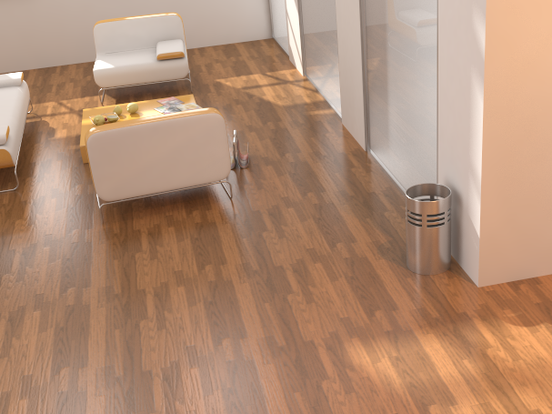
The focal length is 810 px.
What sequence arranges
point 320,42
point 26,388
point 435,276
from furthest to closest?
point 320,42 > point 435,276 > point 26,388

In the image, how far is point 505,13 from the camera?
3697 millimetres

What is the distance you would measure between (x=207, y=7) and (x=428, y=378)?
689 cm

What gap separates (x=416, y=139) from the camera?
5.00m

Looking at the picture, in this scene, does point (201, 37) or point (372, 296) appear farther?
point (201, 37)

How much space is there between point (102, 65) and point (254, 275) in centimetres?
403

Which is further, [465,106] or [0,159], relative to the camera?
[0,159]

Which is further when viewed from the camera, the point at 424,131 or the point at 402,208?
the point at 402,208

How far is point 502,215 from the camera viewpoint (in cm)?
413

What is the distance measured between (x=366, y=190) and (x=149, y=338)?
81.3 inches

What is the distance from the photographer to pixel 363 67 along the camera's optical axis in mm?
5938

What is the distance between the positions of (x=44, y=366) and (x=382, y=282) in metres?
1.83

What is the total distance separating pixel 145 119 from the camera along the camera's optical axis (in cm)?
526

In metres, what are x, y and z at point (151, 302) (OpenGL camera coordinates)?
(-0.69, -0.53, -4.45)

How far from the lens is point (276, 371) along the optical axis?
3775mm

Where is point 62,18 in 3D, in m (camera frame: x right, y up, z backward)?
(-2.44, 2.15, -9.33)

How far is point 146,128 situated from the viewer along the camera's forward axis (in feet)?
17.1

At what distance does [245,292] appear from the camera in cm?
446

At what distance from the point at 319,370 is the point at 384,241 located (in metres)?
1.32

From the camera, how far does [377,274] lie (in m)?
4.51

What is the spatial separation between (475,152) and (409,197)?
0.45 m

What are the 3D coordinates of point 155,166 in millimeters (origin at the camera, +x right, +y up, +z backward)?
(-789, 268, -5330)

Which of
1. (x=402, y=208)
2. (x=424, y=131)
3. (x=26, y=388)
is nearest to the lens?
(x=26, y=388)
